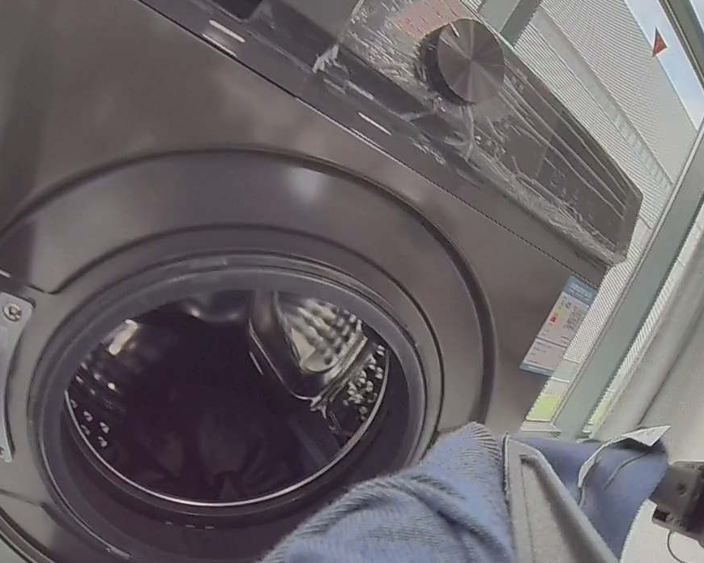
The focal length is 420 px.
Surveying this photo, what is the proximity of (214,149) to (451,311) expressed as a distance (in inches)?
8.76

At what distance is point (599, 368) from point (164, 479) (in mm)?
1980

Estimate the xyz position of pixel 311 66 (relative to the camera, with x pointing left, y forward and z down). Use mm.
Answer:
(29, 229, -122)

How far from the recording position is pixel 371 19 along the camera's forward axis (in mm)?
225

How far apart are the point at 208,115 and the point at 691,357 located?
2.622 m

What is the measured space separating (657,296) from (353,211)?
207.4 centimetres

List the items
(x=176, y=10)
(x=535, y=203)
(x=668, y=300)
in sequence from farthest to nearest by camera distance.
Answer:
(x=668, y=300)
(x=535, y=203)
(x=176, y=10)

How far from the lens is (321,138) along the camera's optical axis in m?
0.254

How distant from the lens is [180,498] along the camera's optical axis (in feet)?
1.404

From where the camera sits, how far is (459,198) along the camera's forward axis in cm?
30.1

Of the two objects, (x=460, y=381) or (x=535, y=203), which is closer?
(x=535, y=203)

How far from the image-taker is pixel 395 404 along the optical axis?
399 mm

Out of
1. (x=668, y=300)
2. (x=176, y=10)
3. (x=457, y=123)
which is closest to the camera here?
(x=176, y=10)

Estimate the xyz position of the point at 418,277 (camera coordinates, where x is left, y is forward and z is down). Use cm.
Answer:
(-5.1, 32.8, -0.3)

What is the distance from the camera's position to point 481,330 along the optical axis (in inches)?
14.59

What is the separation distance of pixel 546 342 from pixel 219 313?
16.48 inches

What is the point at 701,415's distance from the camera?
178.6 centimetres

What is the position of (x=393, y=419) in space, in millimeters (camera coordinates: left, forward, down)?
(-35, 406, 133)

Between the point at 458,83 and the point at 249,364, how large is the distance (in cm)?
49.4

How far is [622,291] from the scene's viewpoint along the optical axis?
1.809 m

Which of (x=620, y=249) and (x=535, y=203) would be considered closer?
(x=535, y=203)

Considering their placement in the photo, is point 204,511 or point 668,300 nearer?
point 204,511

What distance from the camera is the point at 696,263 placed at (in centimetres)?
167.7
